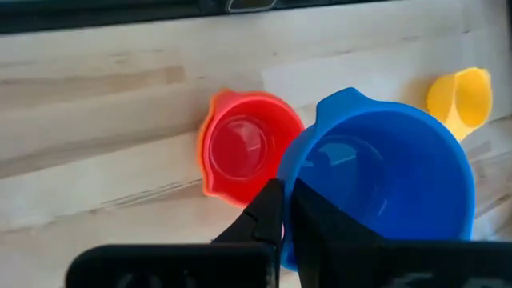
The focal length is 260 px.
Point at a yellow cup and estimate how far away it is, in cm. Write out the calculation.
Position in the image: (470, 86)
Opposite edges: (442, 76), (486, 119)
Apparent span = sqrt((486 - 442)^2 + (119 - 76)^2) = 62 px
Actual span: about 7.8 cm
Depth = focal length * actual span / apparent span = 260 * 7.8 / 62 = 32.7 cm
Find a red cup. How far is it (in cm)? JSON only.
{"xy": [251, 126], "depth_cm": 22.9}
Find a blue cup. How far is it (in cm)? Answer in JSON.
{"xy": [378, 156], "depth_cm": 13.8}
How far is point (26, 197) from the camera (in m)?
0.182
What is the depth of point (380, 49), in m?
0.300
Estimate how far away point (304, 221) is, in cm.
7.5
